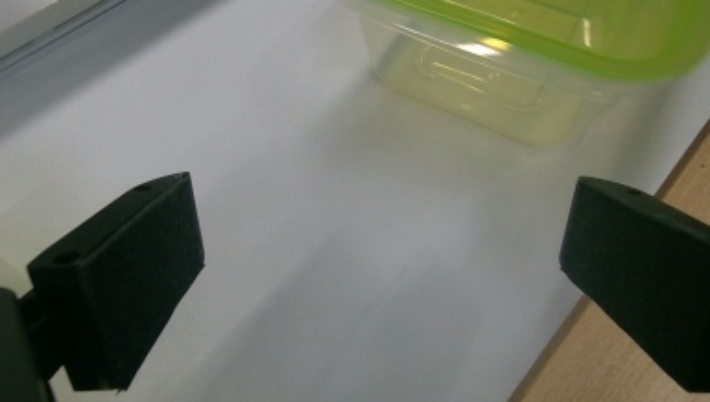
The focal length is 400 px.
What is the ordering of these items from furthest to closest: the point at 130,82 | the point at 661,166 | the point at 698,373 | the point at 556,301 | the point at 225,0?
the point at 225,0 > the point at 130,82 > the point at 661,166 > the point at 556,301 > the point at 698,373

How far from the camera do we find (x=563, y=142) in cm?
15.0

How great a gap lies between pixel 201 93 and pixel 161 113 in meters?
0.019

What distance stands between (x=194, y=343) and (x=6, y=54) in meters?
0.170

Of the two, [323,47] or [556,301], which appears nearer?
[556,301]

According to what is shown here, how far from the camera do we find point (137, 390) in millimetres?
117

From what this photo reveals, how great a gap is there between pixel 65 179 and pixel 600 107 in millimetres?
212

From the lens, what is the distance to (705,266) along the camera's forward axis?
0.198 feet

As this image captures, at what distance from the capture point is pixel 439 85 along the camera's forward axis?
16.7cm

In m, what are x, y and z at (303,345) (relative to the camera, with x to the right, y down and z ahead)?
(-0.015, 0.043, 0.120)

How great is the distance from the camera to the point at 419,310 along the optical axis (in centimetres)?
12.3

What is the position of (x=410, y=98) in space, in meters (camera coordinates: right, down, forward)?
(0.023, -0.042, 0.165)

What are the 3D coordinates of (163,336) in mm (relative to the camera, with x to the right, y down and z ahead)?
(-60, 42, 124)

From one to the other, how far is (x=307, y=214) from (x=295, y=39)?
93 mm

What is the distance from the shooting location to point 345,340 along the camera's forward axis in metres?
0.120

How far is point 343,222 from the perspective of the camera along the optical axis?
139 millimetres

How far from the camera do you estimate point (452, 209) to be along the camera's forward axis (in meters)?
0.139

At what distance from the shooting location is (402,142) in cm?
15.4

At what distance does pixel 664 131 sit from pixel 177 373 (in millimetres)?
188

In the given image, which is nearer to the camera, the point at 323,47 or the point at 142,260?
the point at 142,260

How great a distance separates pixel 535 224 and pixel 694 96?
0.090 meters

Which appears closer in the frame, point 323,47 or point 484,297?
point 484,297

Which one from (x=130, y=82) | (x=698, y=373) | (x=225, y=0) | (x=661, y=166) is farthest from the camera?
(x=225, y=0)
